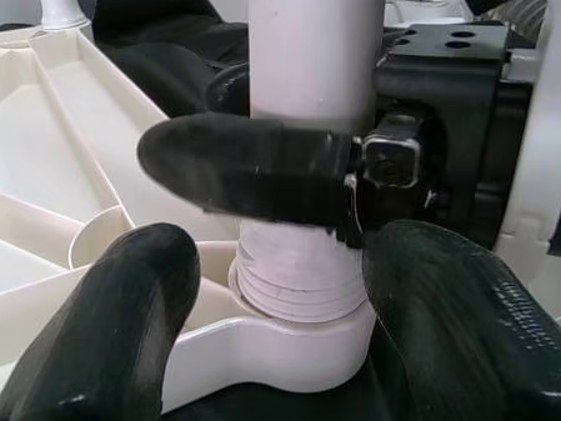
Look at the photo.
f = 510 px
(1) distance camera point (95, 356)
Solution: around 6.0 centimeters
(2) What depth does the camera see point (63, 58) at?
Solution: around 42.2 centimeters
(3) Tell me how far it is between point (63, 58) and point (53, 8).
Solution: around 5.2 centimeters
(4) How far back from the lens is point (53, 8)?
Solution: around 43.4 centimeters
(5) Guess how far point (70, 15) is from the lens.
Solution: around 44.3 centimeters
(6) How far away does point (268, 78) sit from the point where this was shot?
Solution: around 13.2 centimeters
